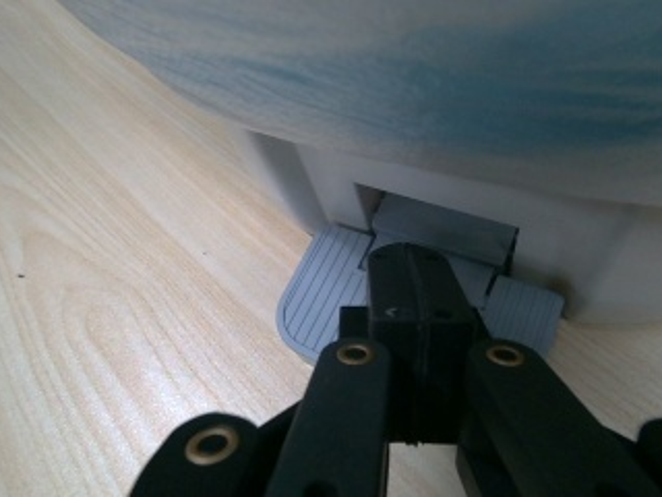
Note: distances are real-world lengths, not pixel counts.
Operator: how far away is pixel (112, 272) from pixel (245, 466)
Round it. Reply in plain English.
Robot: Around 5 inches.
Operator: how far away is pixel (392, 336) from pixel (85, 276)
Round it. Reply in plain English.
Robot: Around 5 inches.
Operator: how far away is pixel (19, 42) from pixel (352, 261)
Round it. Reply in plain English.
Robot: Around 11 inches.
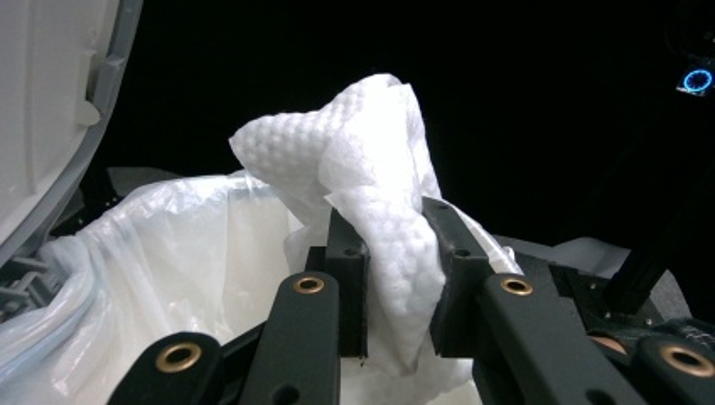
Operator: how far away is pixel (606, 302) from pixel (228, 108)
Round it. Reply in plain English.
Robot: Around 59 inches.
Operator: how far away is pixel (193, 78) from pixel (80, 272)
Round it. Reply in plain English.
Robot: Around 40 inches.
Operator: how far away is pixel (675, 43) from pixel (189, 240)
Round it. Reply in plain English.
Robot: Around 49 inches.
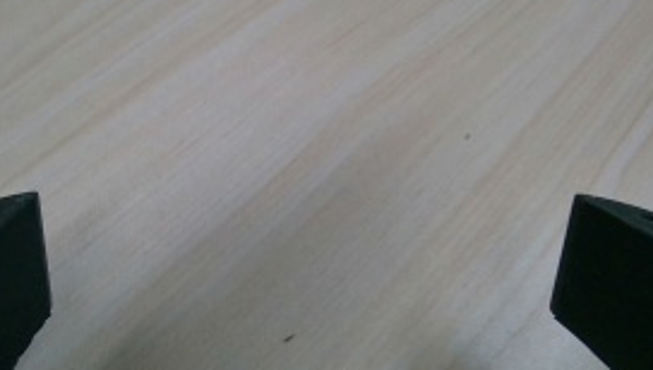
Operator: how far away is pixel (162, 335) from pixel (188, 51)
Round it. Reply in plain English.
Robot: Around 3 inches.
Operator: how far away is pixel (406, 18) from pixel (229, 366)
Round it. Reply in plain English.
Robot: Around 5 inches.
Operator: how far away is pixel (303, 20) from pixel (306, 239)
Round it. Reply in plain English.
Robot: Around 3 inches.
